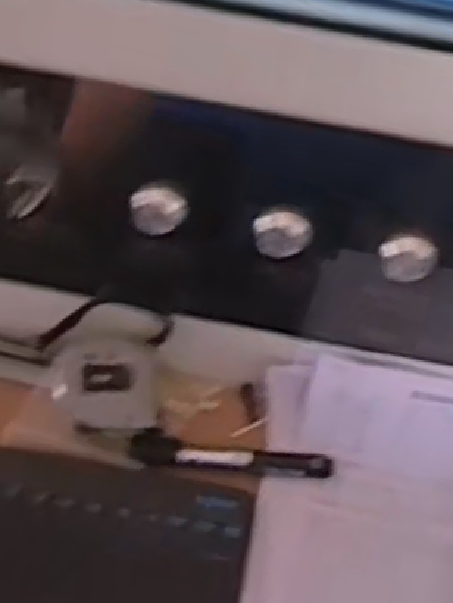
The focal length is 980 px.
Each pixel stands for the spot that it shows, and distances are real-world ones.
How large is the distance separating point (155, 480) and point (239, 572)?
0.083 meters

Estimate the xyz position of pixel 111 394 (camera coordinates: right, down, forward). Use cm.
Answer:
(-7.6, 6.3, 64.8)

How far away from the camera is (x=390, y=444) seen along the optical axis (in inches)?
25.14

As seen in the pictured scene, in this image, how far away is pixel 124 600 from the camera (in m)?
0.615

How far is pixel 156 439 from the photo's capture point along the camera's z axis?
0.654 meters

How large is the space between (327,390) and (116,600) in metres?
0.194

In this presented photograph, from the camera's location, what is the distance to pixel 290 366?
64.6cm

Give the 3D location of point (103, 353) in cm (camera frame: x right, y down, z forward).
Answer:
(-8.0, 3.5, 64.5)

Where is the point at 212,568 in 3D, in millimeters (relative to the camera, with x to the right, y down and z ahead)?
(-10, 174, 622)

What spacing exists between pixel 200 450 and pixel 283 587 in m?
0.107

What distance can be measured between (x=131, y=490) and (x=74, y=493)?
0.037 meters

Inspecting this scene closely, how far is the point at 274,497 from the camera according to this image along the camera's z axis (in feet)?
2.093

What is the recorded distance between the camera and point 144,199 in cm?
57.4

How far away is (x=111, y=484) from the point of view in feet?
2.102

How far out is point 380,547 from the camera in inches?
24.78

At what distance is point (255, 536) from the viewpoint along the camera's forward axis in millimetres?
631

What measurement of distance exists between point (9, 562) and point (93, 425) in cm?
10.4

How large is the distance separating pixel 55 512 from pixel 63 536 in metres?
0.017
